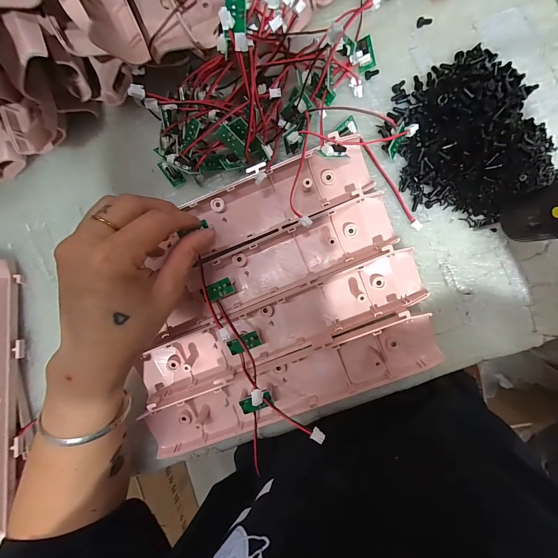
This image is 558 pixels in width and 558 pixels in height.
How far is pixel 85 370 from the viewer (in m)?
0.17

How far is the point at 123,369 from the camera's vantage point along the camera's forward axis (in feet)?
0.60

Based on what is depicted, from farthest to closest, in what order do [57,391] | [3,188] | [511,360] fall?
[511,360] > [3,188] > [57,391]

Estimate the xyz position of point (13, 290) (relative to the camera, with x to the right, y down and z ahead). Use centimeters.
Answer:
(-27.6, 1.2, 29.4)

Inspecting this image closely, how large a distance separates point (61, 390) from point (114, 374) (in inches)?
1.37

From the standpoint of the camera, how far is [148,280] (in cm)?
17.8

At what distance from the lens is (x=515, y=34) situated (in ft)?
0.81

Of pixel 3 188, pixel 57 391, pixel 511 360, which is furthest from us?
pixel 511 360

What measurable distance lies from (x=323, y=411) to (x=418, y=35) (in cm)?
35.9

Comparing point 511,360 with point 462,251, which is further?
point 511,360

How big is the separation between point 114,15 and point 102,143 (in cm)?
12.1

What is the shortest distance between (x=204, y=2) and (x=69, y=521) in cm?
41.2

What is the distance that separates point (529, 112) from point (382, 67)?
13.3 cm

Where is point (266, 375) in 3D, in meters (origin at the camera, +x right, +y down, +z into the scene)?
(-0.012, 0.092, 0.269)

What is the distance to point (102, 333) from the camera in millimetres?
165

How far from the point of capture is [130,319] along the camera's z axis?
6.73 inches

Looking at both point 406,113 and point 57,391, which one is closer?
point 57,391

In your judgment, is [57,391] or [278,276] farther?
[278,276]

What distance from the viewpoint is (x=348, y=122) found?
257mm

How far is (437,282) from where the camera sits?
257 mm

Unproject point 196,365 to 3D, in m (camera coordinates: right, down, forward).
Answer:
(-0.081, 0.084, 0.275)

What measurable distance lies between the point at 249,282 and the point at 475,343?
0.697 feet

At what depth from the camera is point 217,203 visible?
26.9 cm
